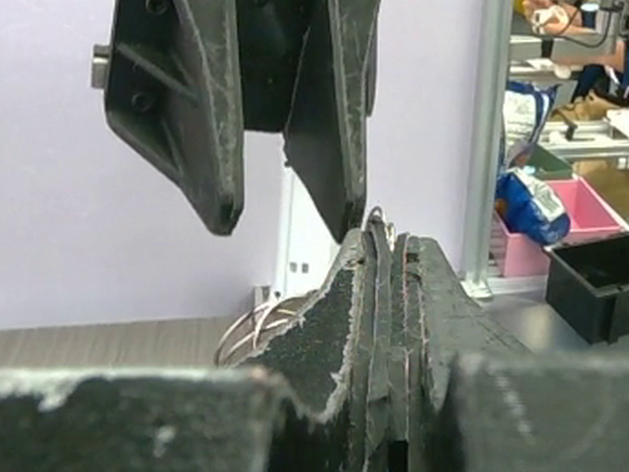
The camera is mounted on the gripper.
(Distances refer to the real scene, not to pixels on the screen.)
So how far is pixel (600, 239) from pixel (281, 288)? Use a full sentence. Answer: The segment joining pixel (600, 239) and pixel (281, 288) has a length of 19.9 inches.
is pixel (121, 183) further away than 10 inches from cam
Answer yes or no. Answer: Yes.
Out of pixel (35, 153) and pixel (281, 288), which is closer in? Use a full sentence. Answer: In the depth comparison of pixel (35, 153) and pixel (281, 288), the closer one is pixel (281, 288).
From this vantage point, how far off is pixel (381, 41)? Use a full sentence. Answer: The depth of pixel (381, 41) is 32.2 inches.
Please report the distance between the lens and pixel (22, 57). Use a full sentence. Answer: In this image, the depth of pixel (22, 57) is roughly 31.5 inches.
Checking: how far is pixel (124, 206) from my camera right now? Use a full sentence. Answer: The estimated depth of pixel (124, 206) from the camera is 35.0 inches.
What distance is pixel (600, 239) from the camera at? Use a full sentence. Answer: The distance from the camera to pixel (600, 239) is 36.0 inches.
